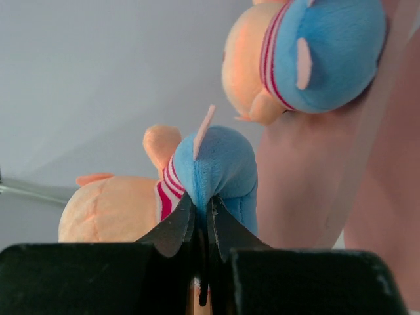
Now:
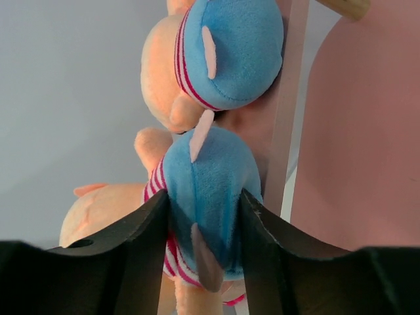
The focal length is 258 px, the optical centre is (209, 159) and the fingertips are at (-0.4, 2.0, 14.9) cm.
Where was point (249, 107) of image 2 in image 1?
[330, 112]
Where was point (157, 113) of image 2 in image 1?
[237, 104]
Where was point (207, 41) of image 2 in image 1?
[302, 53]
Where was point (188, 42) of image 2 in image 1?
[281, 47]
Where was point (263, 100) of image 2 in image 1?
[347, 107]
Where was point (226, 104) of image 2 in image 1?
[309, 110]
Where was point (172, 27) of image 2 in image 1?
[262, 22]
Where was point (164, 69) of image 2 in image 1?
[248, 63]
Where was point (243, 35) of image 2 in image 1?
[341, 48]
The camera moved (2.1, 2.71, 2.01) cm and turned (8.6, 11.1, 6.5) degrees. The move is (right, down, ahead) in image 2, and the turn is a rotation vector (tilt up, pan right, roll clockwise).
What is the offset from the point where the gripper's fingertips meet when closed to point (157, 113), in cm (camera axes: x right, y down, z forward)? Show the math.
Same point in image 1: (237, 104)
Lens distortion: small
With the camera's turn undone = (237, 104) rotated by (-8.6, -11.1, -6.5) degrees = (183, 144)
Parallax in y = 144 − 113 = 31 px
Pixels from centre = 144 − 159 = -15 px
Depth = (focal length × move down − pixels from centre × move ahead) ÷ parallax = (258 × 2.71 − (-15) × 2.01) ÷ 31 = (699.18 − (-30.15)) ÷ 31 = 729.33 ÷ 31 = 23.5 cm
Right of the camera = (x − centre x) × depth ÷ focal length = (157 − 209) × 23.5 ÷ 258 = -4.7 cm
Down from the camera = (y − centre y) × depth ÷ focal length = (113 − 159) × 23.5 ÷ 258 = -4.2 cm
Offset = (right, down, depth) − fingertips = (-4.7, -4.2, 23.5) − (-0.4, 2.0, 14.9) = (-4.3, -6.2, 8.6) cm
Is that point where the fingertips would close? no
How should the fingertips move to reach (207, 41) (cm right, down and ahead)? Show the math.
Same point in image 1: (302, 53)
Lens distortion: small
With the camera's turn undone = (302, 53) rotated by (-8.6, -11.1, -6.5) degrees = (236, 93)
Parallax in y = 93 − 41 = 52 px
Pixels from centre = 93 − 159 = -66 px
Depth = (focal length × move down − pixels from centre × move ahead) ÷ parallax = (258 × 2.71 − (-66) × 2.01) ÷ 52 = (699.18 − (-132.66)) ÷ 52 = 831.84 ÷ 52 = 16.0 cm
Right of the camera = (x − centre x) × depth ÷ focal length = (207 − 209) × 16.0 ÷ 258 = -0.1 cm
Down from the camera = (y − centre y) × depth ÷ focal length = (41 − 159) × 16.0 ÷ 258 = -7.3 cm
Offset = (right, down, depth) − fingertips = (-0.1, -7.3, 16.0) − (-0.4, 2.0, 14.9) = (0.3, -9.3, 1.1) cm
Is that point where the fingertips would close? no
